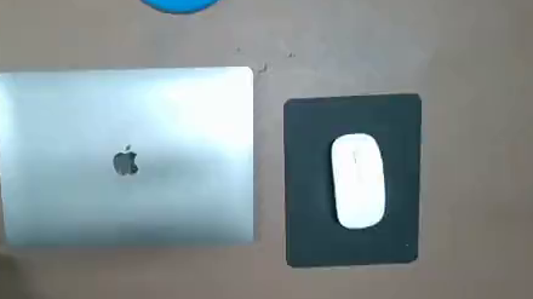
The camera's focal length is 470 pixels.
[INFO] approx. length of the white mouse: 4.5 in
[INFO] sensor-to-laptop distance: 22.1 in
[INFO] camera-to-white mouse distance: 21.4 in
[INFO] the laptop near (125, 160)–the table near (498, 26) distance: 18.2 in
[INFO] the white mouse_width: 2.4 in
